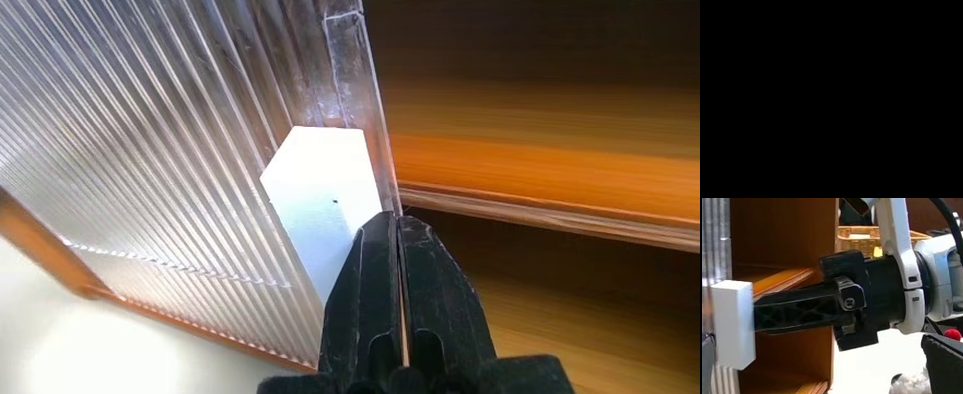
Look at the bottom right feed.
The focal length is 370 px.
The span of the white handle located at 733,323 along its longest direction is 0.053 meters.
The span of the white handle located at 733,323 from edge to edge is 0.023 meters.
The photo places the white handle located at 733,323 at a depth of 0.213 meters.
